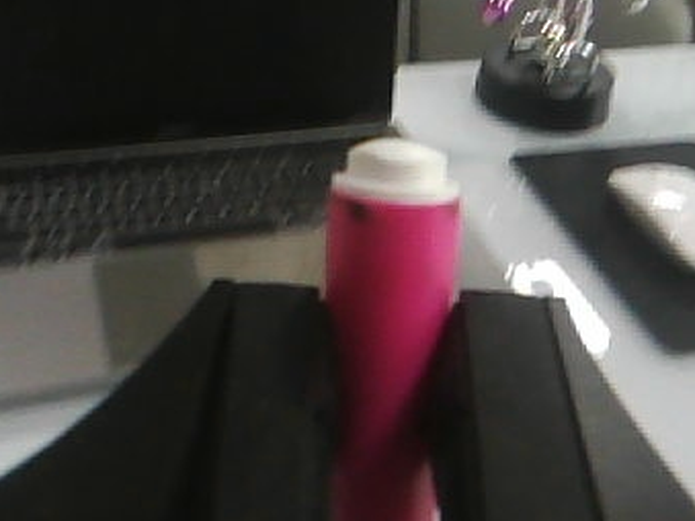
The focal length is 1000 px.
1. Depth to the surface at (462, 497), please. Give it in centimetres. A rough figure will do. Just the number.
9
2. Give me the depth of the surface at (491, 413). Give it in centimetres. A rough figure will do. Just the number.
9
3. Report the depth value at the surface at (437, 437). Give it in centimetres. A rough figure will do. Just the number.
11
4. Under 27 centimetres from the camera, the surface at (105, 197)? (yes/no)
no
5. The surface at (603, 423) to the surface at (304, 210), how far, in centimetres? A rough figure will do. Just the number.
51
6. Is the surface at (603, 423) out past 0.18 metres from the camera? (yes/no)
no
